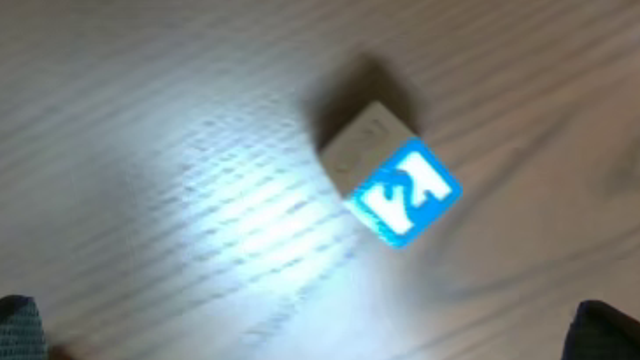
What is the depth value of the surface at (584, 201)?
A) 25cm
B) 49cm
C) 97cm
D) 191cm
A
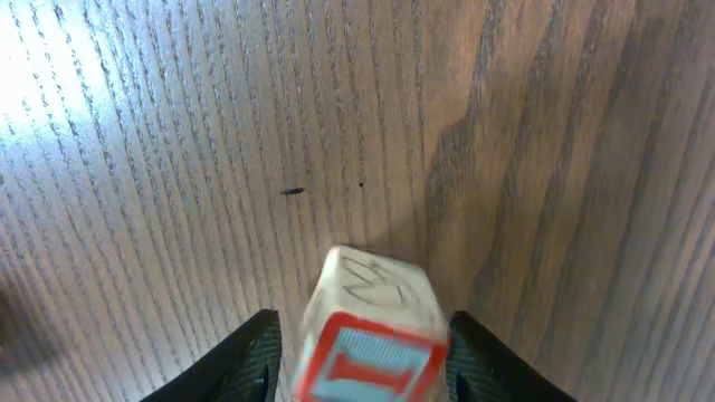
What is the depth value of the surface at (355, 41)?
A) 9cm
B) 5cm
A
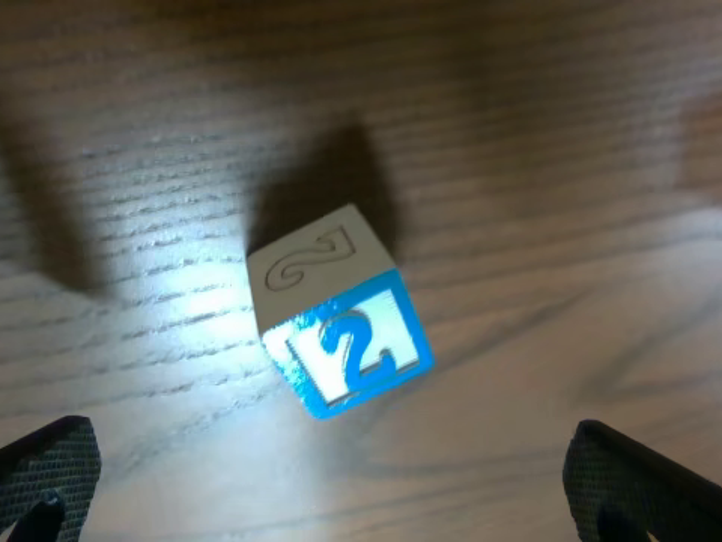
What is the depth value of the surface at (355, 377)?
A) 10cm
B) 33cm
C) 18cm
A
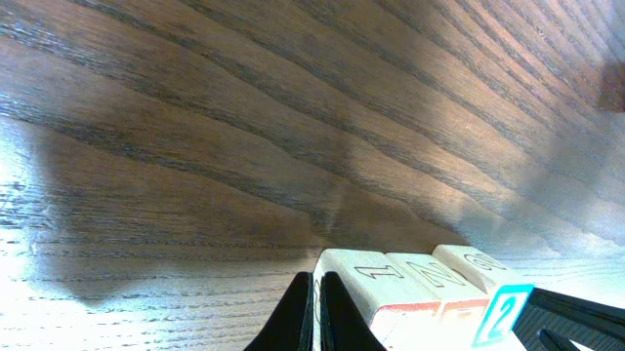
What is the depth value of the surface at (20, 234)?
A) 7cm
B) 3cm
A
